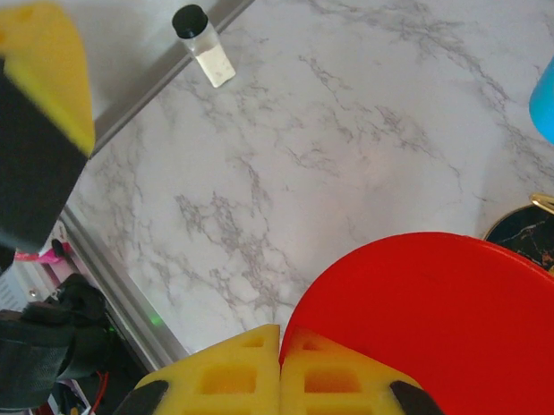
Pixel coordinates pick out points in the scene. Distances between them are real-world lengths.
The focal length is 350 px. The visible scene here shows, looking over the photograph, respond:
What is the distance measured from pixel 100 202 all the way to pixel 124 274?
0.12 meters

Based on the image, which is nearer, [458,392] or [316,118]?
[458,392]

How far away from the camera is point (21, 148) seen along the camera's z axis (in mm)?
86

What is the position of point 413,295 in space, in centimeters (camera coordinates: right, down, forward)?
(3.8, 2.5, 9.8)

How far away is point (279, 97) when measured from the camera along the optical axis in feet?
1.59

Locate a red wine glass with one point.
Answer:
(439, 314)

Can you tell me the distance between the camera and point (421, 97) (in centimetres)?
43.2

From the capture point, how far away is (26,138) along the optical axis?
3.39 inches

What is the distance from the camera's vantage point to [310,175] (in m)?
0.43

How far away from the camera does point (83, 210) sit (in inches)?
19.83

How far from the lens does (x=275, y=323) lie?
396mm

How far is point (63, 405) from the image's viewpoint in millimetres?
413

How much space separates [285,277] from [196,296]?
0.362 ft

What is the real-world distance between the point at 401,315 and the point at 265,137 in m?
0.39

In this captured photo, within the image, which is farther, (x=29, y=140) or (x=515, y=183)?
(x=515, y=183)

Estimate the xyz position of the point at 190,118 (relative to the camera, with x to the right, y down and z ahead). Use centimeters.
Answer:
(-12.6, -12.9, 51.2)

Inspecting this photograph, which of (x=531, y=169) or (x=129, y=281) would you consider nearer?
(x=531, y=169)

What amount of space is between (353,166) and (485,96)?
17.6 centimetres
